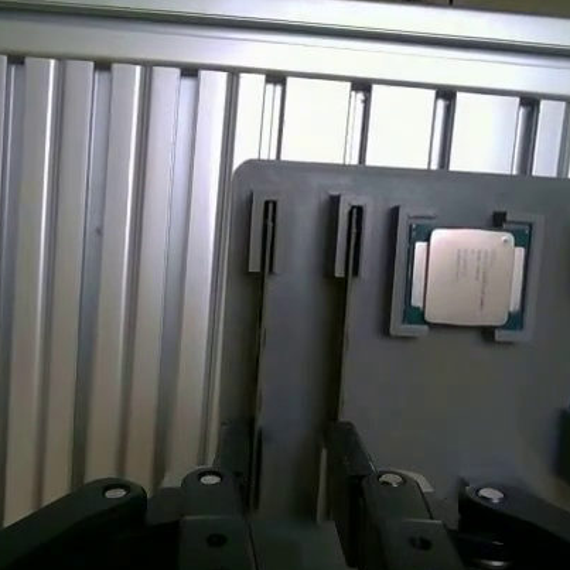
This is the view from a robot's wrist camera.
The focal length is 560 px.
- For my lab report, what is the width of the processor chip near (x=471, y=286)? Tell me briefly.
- The processor chip near (x=471, y=286) has a width of 3.9 cm.
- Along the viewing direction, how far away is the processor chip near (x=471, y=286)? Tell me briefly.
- From the lens, the processor chip near (x=471, y=286) is about 24.2 cm away.
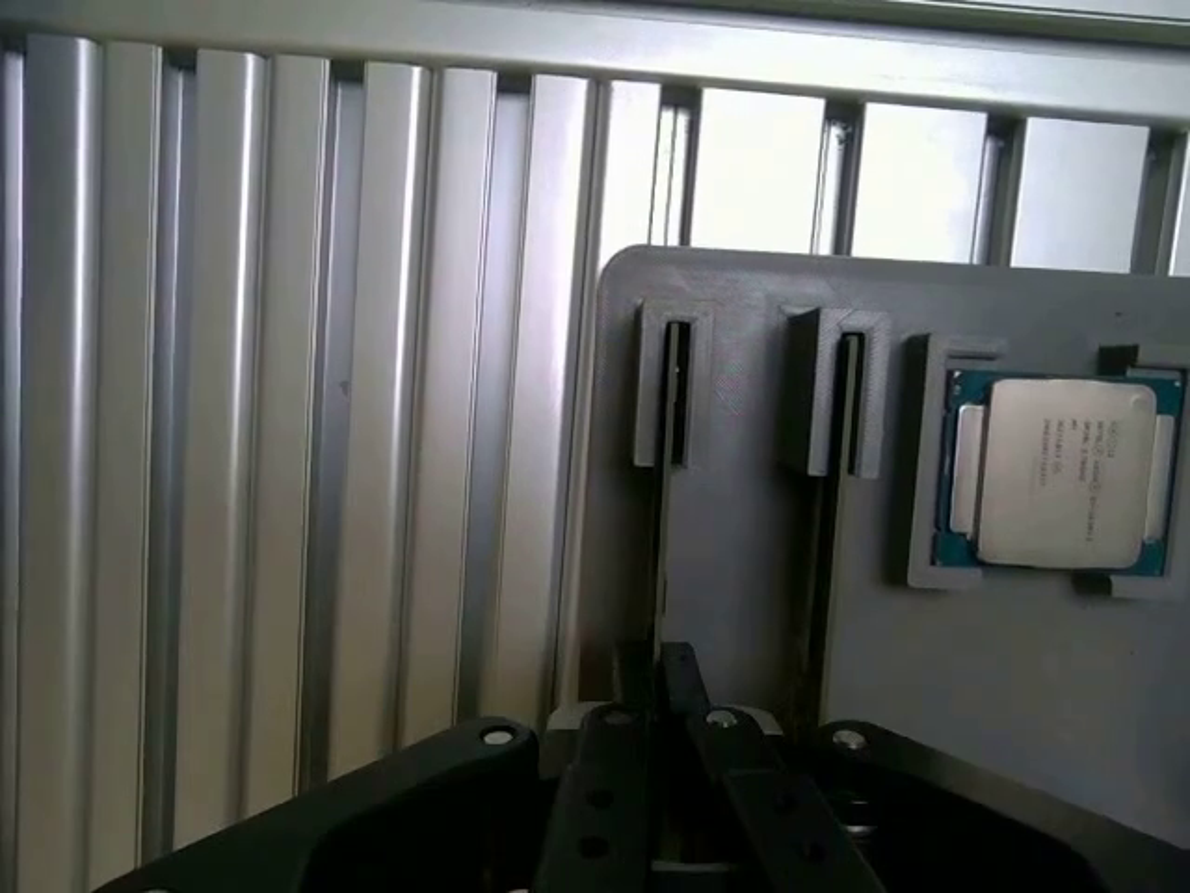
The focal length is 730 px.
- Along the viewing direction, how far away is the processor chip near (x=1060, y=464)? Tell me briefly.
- From the lens, the processor chip near (x=1060, y=464) is about 16.0 cm away.
